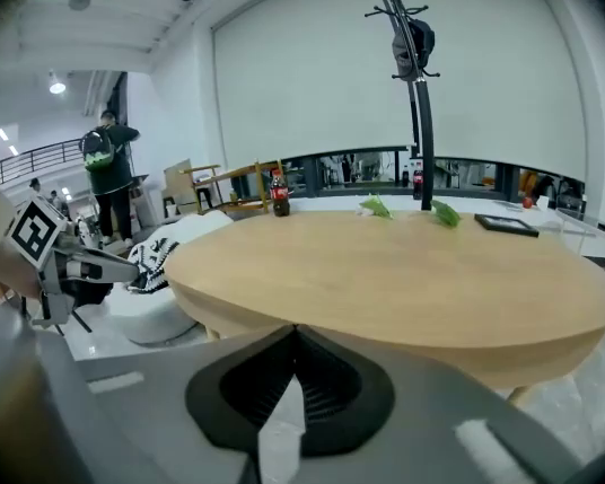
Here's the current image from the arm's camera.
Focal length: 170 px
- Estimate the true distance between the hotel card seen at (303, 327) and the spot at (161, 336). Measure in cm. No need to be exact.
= not visible
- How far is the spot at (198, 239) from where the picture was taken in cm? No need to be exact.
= 44
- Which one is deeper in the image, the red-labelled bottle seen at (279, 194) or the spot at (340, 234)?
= red-labelled bottle seen at (279, 194)
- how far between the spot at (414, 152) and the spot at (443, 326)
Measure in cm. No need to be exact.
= 131
